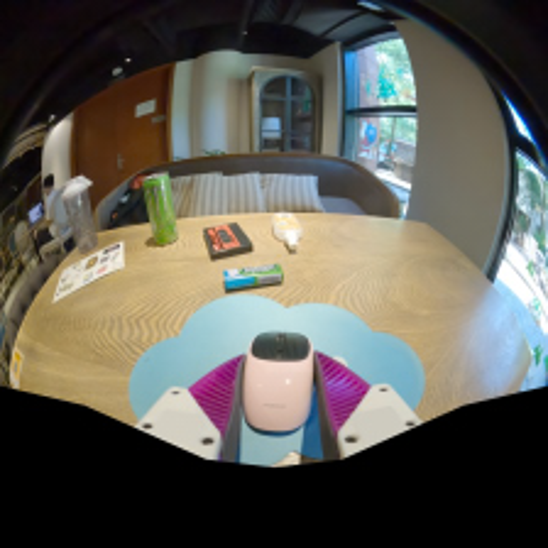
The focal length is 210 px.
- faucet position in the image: can't see any faucet
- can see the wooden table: yes
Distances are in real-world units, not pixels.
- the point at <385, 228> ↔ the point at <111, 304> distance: 62.7 cm
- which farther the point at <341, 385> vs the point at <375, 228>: the point at <375, 228>
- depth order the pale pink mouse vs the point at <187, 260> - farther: the point at <187, 260>
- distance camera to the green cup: 37.4 cm
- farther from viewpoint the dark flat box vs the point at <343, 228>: the point at <343, 228>
